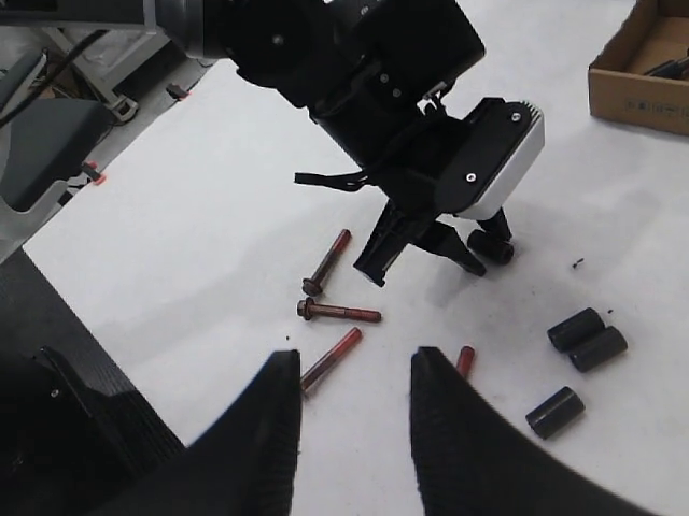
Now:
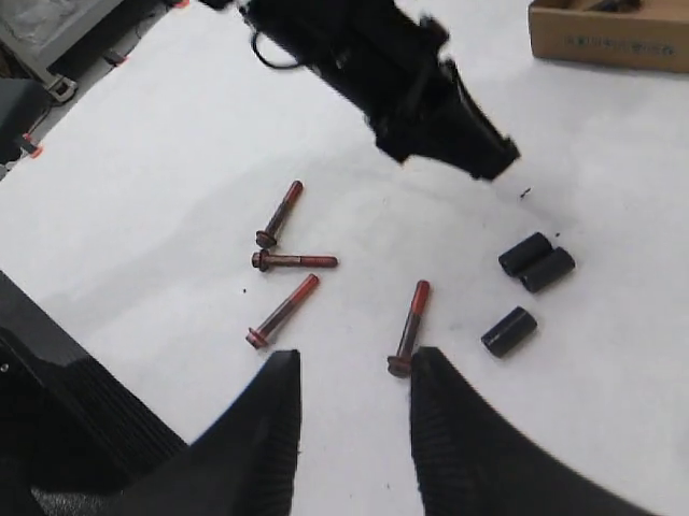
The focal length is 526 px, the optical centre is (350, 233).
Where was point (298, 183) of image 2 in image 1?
[347, 232]
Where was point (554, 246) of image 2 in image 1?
[607, 324]
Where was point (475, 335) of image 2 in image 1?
[519, 412]
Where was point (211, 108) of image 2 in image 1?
[267, 150]
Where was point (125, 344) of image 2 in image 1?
[170, 380]
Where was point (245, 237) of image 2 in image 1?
[292, 284]
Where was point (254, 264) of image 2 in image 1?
[299, 312]
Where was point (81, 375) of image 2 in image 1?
[124, 406]
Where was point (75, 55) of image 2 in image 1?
[139, 77]
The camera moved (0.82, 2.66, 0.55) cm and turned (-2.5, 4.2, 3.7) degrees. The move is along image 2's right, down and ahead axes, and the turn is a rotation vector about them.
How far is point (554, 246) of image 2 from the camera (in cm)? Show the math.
Match in image 1: (607, 324)
Lens distortion: small
Without the rotation = (607, 324) rotated by (2.5, -4.2, -3.7) degrees = (564, 283)
Shift in y = 283 − 246 = 37 px
Pixels from centre = 283 − 233 = 50 px
Depth = (focal length × move down − pixels from centre × move ahead) / shift = (526 × 2.66 − 50 × 0.55) / 37 = (1399.16 − 27.5) / 37 = 1371.66 / 37 = 37.1 cm
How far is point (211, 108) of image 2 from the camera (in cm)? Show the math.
Match in image 1: (267, 150)
Lens distortion: small
Without the rotation = (267, 150) rotated by (2.5, -4.2, -3.7) degrees = (220, 132)
Shift in y = 132 − 108 = 24 px
Pixels from centre = 132 − 233 = -101 px
Depth = (focal length × move down − pixels from centre × move ahead) / shift = (526 × 2.66 − (-101) × 0.55) / 24 = (1399.16 − (-55.55)) / 24 = 1454.71 / 24 = 60.6 cm
